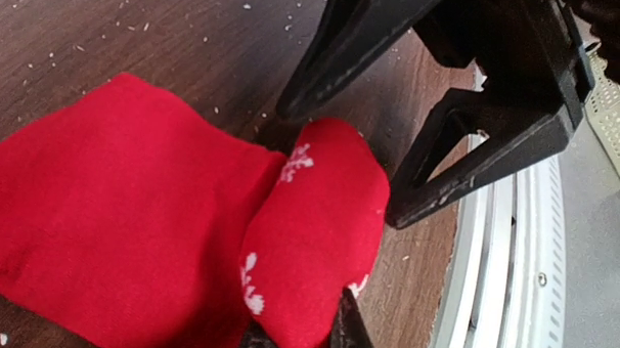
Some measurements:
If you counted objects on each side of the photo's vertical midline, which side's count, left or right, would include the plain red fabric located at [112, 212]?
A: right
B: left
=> B
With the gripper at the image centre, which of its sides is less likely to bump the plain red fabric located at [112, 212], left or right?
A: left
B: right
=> B
